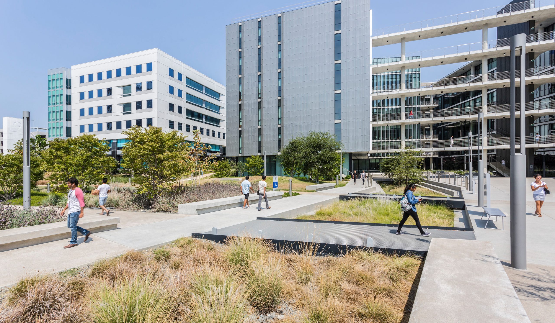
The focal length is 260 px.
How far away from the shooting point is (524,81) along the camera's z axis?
4.63 m

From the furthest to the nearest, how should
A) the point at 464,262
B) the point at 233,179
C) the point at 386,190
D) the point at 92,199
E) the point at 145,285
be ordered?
1. the point at 233,179
2. the point at 386,190
3. the point at 92,199
4. the point at 464,262
5. the point at 145,285

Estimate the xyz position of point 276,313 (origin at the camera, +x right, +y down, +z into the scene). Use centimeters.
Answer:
(-1, 219, 374)

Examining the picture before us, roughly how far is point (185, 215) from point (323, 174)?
2604 centimetres

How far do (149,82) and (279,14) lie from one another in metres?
25.6

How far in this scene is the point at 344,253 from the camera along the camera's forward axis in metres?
5.59

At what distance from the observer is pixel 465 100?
55.4 metres

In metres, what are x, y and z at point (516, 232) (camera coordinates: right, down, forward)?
(4.51, 1.33, 4.87)

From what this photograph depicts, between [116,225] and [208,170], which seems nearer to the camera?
[116,225]

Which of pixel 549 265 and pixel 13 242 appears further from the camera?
pixel 13 242

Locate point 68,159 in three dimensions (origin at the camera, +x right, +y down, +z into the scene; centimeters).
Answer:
(-1243, -13, 1535)

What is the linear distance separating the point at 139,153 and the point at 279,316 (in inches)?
465

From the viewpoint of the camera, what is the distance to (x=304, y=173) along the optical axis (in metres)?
36.5

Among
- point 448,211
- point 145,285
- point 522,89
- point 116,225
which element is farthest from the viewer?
point 448,211

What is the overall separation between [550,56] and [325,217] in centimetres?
4868

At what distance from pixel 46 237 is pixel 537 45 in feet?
164

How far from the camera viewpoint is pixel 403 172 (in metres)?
26.8

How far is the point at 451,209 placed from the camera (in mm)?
12172

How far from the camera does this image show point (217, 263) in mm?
5070

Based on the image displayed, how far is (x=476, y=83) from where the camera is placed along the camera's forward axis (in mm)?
36562

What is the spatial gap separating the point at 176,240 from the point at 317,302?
468cm

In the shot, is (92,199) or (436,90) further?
(436,90)

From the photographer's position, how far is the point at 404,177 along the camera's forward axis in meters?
27.1
